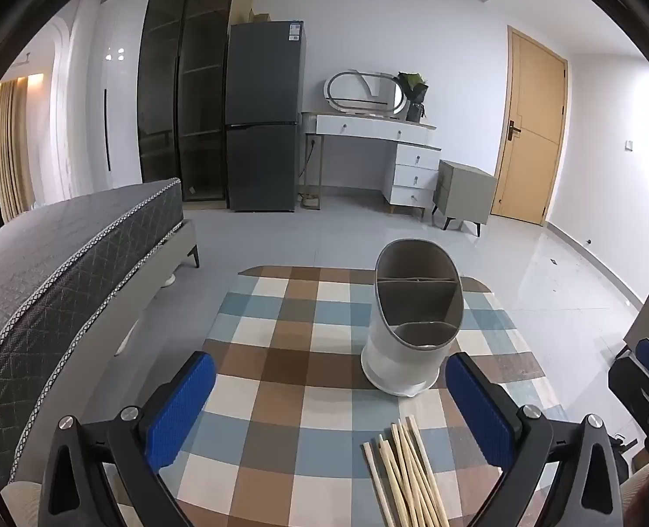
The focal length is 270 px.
**Question:** Report the depth value at the spot at [521, 126].
(A) 1.91 m
(B) 5.04 m
(C) 3.10 m
**Answer:** A

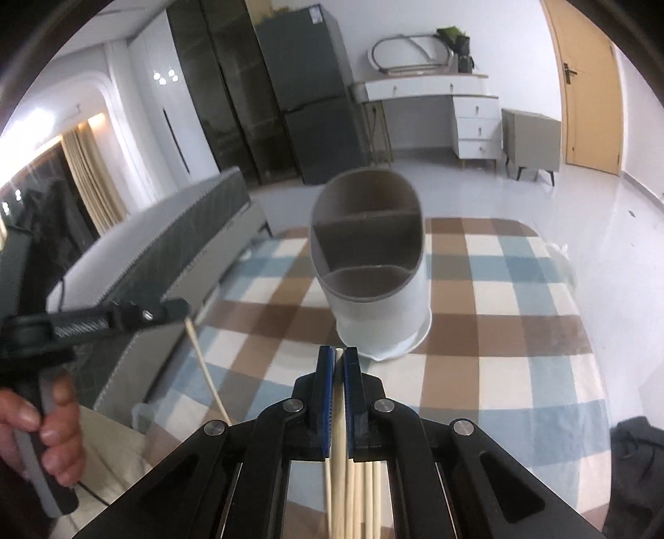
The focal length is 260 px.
**Question:** Report the depth value at the spot at [332, 336].
(A) 0.68 m
(B) 0.33 m
(C) 0.08 m
(D) 0.16 m
**Answer:** B

